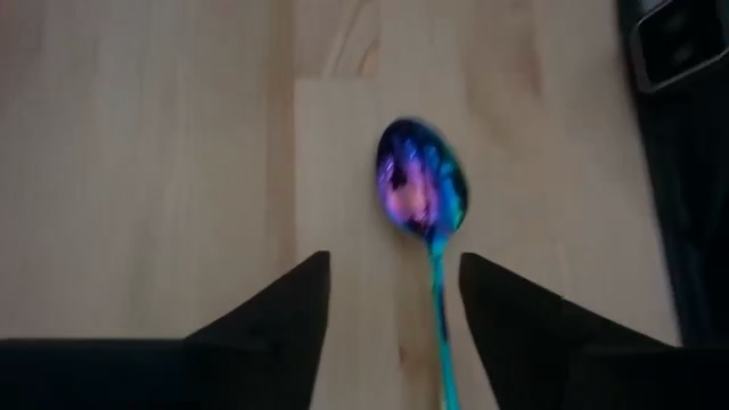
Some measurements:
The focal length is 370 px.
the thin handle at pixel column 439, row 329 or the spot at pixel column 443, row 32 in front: The thin handle at pixel column 439, row 329.
